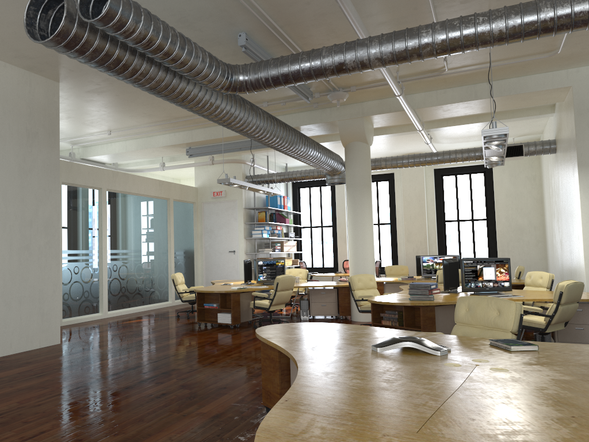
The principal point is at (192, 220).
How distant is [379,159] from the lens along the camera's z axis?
12.8 meters

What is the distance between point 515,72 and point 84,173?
8.55m

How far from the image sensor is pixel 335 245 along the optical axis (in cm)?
1752

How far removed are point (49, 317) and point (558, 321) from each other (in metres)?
7.23

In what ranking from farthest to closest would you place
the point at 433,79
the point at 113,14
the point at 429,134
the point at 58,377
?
the point at 429,134, the point at 433,79, the point at 58,377, the point at 113,14

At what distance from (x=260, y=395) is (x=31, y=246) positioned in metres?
4.57

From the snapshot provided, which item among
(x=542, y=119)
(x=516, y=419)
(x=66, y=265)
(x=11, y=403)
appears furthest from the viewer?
(x=542, y=119)

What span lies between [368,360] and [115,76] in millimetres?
3719

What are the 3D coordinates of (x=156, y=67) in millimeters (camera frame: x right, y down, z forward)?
(-390, -1669, 5554)

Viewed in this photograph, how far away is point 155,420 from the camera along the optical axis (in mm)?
4474

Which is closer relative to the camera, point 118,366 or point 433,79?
point 118,366

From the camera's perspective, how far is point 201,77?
5.60m

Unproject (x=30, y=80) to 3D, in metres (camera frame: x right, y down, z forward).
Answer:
(-2.62, -2.27, 8.25)

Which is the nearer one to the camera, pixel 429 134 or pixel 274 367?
pixel 274 367

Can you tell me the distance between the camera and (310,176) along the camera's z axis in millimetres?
14343

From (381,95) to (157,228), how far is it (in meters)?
6.75

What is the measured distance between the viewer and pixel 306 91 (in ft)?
29.9

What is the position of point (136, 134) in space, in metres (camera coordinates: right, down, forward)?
(-1.39, -2.12, 12.57)

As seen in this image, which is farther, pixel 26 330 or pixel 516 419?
pixel 26 330

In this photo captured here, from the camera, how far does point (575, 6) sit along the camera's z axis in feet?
14.5

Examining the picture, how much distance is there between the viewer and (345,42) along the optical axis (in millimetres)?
5476

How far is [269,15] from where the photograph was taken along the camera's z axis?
6.44 m

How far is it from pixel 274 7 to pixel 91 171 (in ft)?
21.5
